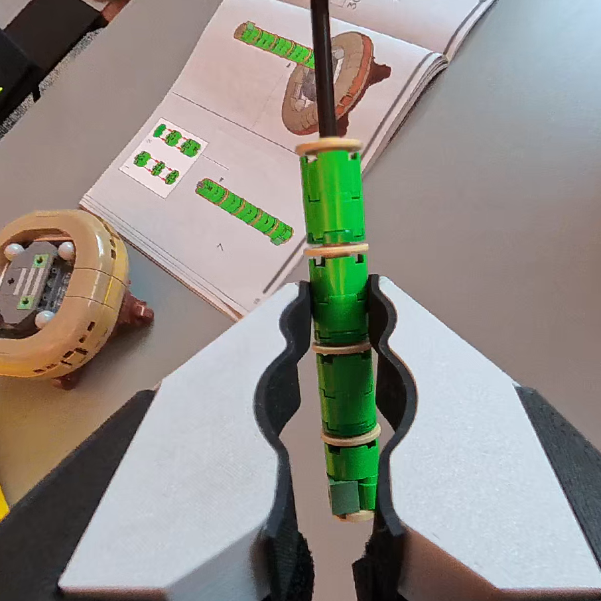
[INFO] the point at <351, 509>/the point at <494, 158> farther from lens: the point at <494, 158>
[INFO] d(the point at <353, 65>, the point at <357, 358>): 248 millimetres
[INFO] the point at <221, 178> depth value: 352 millimetres
